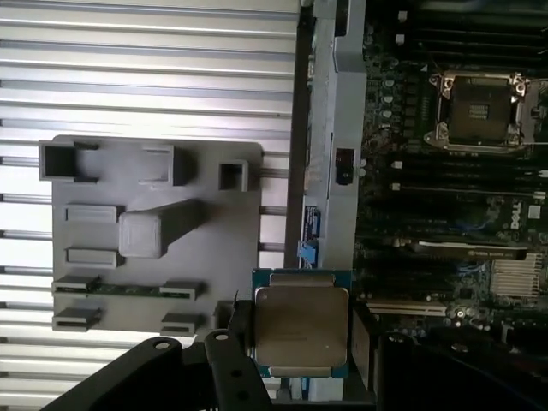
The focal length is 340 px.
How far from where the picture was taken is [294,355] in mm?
156

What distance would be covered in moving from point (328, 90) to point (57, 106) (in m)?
0.301

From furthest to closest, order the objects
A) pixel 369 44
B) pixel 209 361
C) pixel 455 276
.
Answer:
1. pixel 455 276
2. pixel 369 44
3. pixel 209 361

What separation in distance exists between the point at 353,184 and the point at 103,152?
0.279 metres

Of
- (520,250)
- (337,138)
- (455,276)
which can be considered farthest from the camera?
(455,276)

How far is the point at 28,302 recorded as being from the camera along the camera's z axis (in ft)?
1.217

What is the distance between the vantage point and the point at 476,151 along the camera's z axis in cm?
32.9

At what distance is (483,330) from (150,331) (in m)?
0.353

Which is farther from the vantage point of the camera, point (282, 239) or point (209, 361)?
point (282, 239)

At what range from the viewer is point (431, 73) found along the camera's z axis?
323mm

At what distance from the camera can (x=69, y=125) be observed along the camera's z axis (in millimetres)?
352

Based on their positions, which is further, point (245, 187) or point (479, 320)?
point (479, 320)

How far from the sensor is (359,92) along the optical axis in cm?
17.9

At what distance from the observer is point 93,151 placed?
0.349 metres

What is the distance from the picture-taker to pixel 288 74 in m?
0.345

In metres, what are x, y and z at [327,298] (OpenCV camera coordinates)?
(0.024, 0.041, 0.155)

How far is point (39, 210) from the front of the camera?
14.20 inches

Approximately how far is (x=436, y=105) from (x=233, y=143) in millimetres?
203

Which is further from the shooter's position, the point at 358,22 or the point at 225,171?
the point at 225,171

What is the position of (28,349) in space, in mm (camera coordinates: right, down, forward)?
(-277, 158, 376)

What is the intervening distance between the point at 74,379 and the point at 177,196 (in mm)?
244

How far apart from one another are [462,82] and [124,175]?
0.350 m

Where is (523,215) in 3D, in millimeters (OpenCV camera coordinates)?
(251, 6, 338)
